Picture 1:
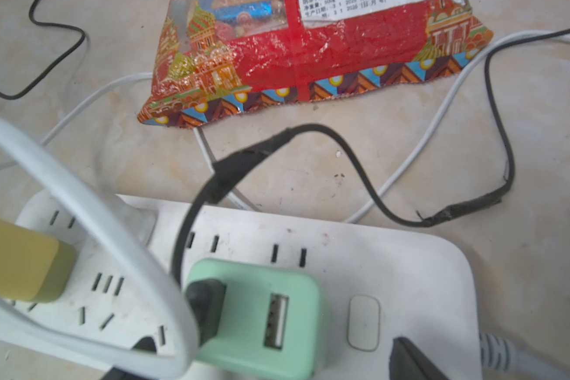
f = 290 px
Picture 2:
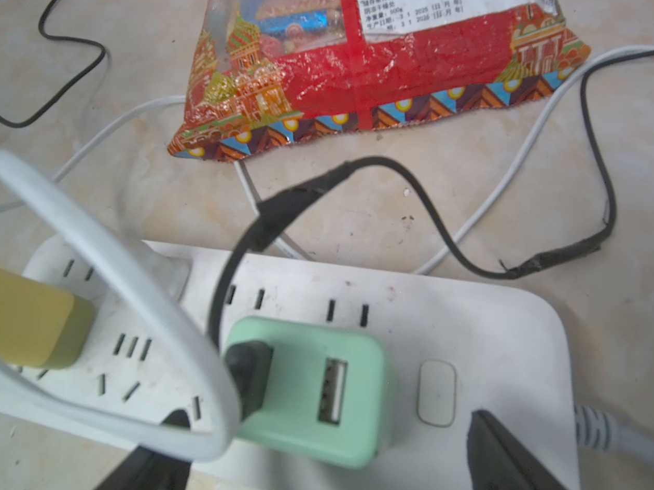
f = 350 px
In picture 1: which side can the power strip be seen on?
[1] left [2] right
[2] right
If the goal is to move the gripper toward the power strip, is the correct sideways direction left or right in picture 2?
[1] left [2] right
[2] right
